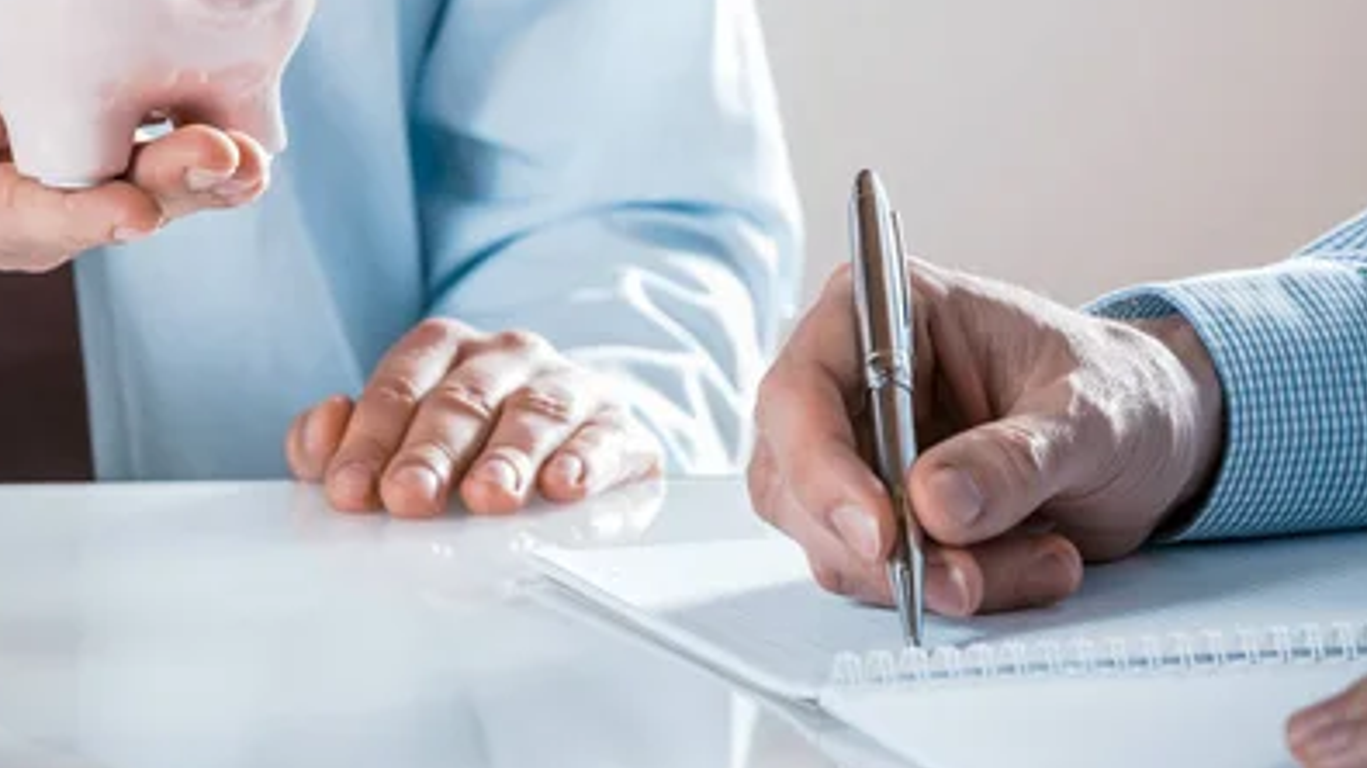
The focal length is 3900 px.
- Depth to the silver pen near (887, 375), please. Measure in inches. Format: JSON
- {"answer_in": 43.5}
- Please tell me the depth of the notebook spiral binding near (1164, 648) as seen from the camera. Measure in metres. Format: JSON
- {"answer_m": 1.011}
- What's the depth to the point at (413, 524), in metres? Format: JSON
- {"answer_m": 1.239}
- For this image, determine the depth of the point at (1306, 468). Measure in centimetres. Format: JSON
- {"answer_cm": 117.5}
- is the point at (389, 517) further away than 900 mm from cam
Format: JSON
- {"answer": true}
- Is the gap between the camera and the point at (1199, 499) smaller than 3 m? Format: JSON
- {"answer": true}
